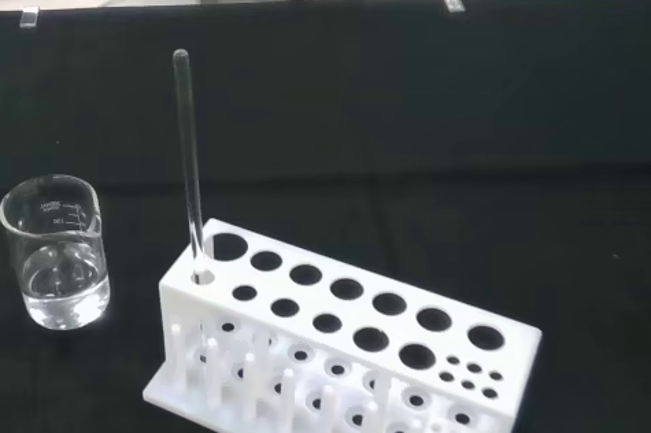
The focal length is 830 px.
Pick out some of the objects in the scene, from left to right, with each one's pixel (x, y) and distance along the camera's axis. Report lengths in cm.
- metal clip: [29, 15], 99.0 cm
- glass stirring rod: [182, 77], 45.1 cm

